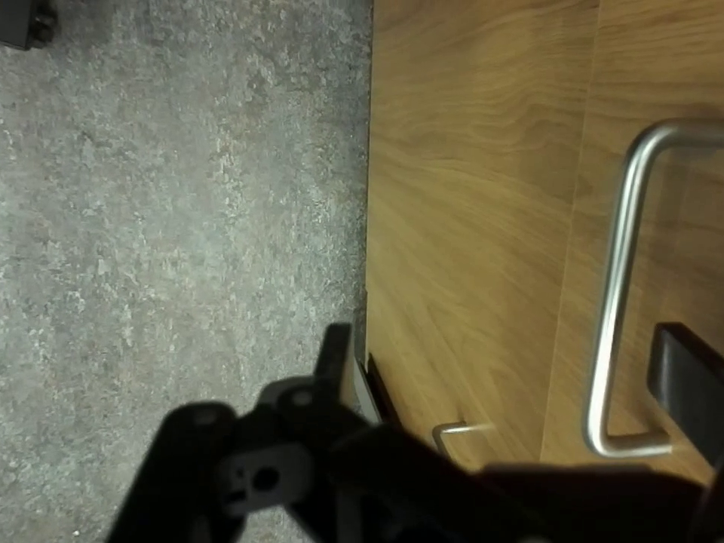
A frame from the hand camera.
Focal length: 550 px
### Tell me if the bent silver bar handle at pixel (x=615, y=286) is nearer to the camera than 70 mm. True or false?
False.

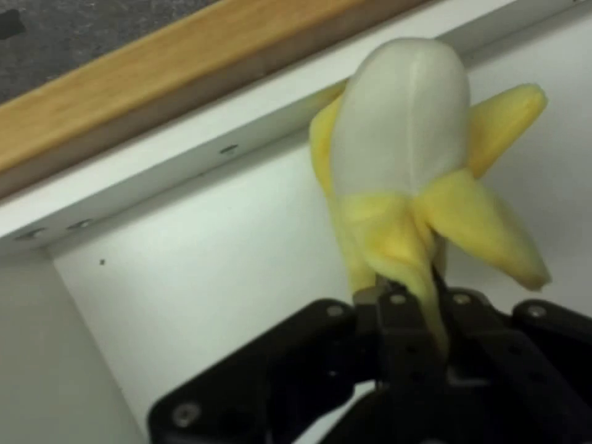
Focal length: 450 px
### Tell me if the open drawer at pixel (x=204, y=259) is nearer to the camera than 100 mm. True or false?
False.

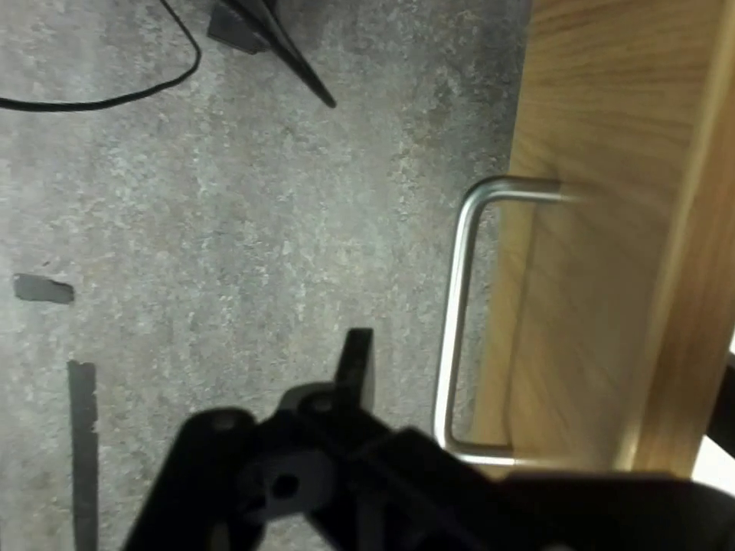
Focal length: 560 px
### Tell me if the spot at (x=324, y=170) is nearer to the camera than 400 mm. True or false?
False.

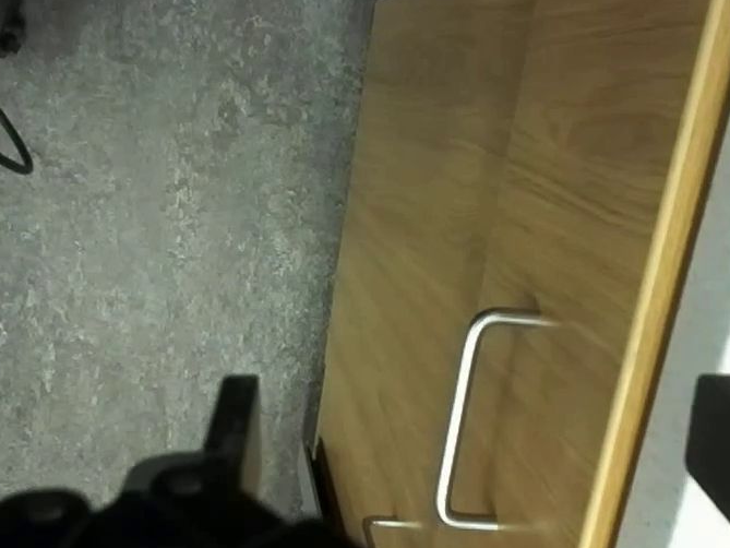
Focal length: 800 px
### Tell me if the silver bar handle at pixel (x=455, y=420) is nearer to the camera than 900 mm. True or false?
True.

